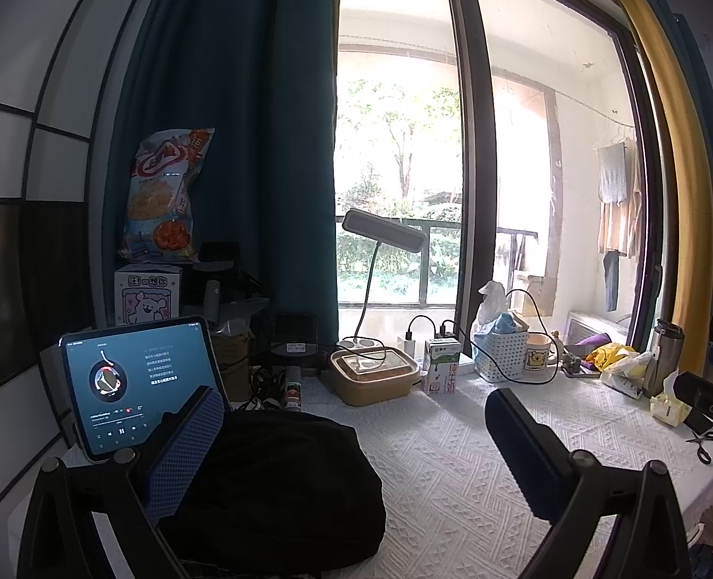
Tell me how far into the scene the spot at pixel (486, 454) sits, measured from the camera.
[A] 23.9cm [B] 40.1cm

B

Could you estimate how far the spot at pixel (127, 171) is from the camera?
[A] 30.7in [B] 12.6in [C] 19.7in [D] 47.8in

C

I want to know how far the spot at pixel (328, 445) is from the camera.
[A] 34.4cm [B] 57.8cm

A

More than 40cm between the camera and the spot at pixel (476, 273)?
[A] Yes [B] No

A

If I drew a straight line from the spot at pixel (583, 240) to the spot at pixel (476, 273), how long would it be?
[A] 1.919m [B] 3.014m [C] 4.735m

A

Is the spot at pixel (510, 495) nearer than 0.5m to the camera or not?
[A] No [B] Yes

B

